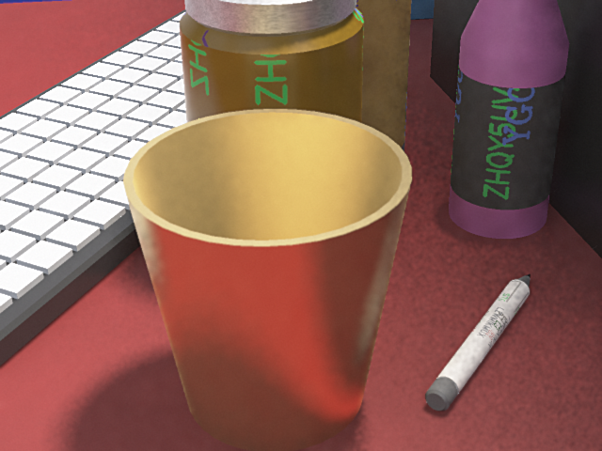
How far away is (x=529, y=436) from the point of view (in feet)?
1.15

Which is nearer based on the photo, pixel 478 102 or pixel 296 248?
pixel 296 248

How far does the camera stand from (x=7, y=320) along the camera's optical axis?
0.39 m

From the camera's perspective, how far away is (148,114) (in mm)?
537

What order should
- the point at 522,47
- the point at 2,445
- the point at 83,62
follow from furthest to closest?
the point at 83,62, the point at 522,47, the point at 2,445

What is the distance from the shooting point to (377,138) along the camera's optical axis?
1.133 feet

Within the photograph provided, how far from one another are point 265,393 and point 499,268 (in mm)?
152

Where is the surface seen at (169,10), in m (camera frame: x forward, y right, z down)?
(0.724, -0.092, -0.151)

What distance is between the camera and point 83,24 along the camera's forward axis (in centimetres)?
70.2

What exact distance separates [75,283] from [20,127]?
141 mm

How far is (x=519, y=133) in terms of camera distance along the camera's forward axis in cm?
43.3

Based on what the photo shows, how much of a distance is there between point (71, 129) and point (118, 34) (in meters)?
0.18

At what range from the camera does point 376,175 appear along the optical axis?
1.143 ft

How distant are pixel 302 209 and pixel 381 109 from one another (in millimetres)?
121

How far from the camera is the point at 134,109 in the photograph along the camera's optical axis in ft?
1.79

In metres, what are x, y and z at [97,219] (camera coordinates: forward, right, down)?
(0.446, -0.088, -0.003)

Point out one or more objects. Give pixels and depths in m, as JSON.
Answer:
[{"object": "cup", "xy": [275, 301], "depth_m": 0.301}]

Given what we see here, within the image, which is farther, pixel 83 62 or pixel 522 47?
pixel 83 62
